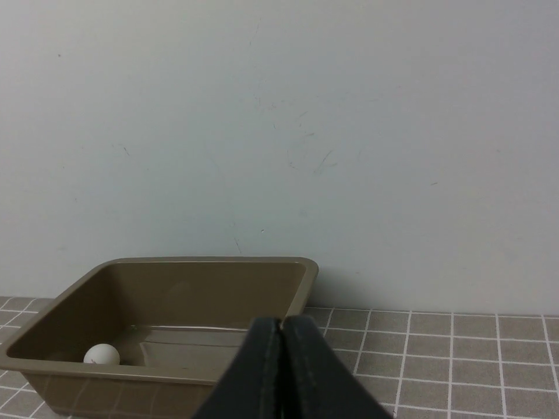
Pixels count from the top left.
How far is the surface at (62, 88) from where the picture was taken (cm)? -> Approx. 65.1 centimeters
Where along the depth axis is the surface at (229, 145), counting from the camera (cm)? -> Approx. 61.9 centimeters
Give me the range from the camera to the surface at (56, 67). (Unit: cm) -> Approx. 64.0 centimeters
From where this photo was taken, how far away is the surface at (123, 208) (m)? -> Approx. 0.711 meters
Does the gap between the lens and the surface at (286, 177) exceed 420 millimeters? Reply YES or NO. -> YES
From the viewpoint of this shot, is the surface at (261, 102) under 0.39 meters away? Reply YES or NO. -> NO
